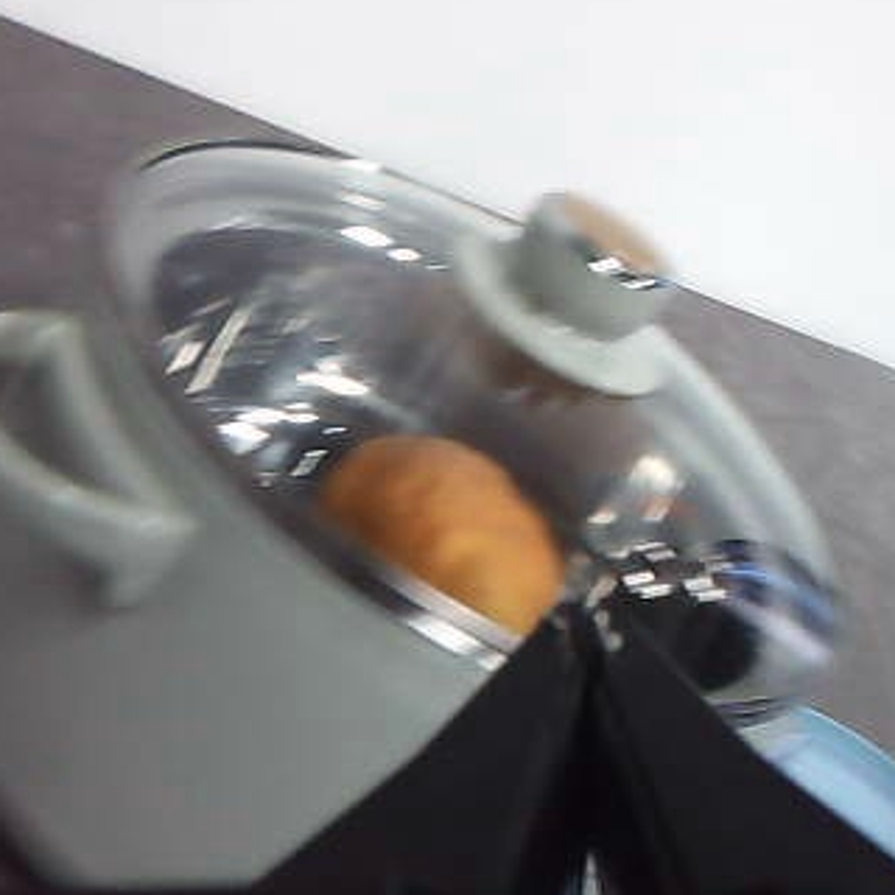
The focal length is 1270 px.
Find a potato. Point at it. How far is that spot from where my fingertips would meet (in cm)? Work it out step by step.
Where the fingertips would meet: pixel (584, 641), depth ≈ 13.3 cm
Potato: pixel (446, 513), depth ≈ 36.8 cm
Ahead = object depth - fingertip depth = 36.8 - 13.3 = 23.5 cm
Right of the fingertips ≈ -4.0 cm
Down from the fingertips ≈ 1.0 cm
Straight-line distance = sqrt(ahead^2 + right^2 + down^2) = sqrt(23.5^2 + (-4.0)^2 + 1.0^2) = 23.9 cm
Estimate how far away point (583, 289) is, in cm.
33.5
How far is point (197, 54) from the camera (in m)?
0.812
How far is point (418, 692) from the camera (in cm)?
26.6
